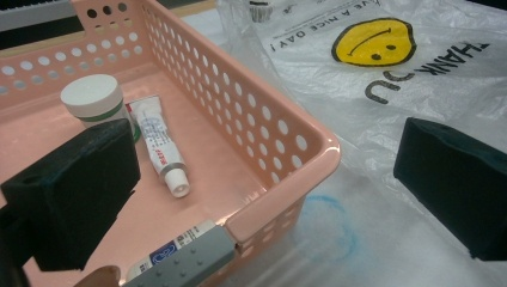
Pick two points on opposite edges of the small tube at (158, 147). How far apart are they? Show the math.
Real span ≈ 2.0 cm
Edges: (149, 152), (173, 142)
Span in the image = sqrt((173 - 149)^2 + (152 - 142)^2) = 26 px
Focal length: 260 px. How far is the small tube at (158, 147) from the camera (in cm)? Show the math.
Depth = focal length * real span / span in the image = 260 * 2.0 / 26 = 20.0 cm
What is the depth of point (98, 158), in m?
0.067
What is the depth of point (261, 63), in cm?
31.8
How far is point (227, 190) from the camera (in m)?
0.197
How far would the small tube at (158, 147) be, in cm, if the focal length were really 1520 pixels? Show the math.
Depth = focal length * real span / span in the image = 1520 * 2.0 / 26 = 116.9 cm
